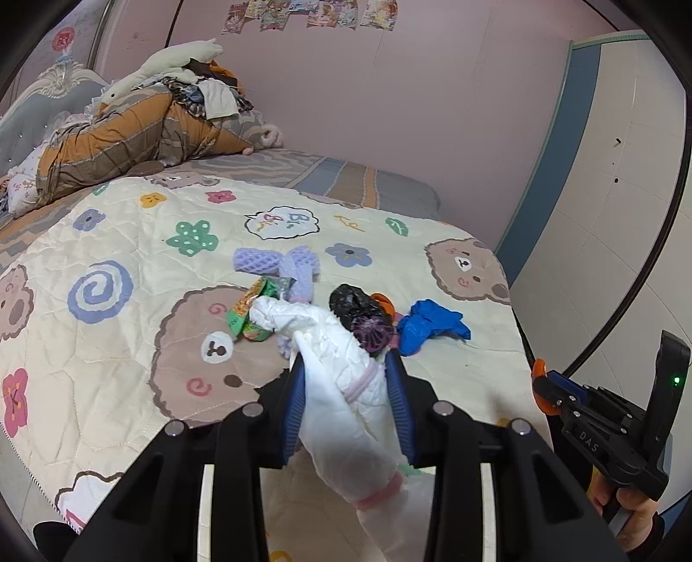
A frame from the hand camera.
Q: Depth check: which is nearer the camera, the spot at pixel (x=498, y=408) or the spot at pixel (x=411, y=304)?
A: The spot at pixel (x=498, y=408).
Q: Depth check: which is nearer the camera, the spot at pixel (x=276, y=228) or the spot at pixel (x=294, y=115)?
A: The spot at pixel (x=276, y=228).
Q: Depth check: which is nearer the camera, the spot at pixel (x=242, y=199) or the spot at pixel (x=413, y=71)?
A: The spot at pixel (x=242, y=199).
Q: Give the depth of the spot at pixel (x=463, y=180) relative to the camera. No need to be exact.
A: About 149cm.
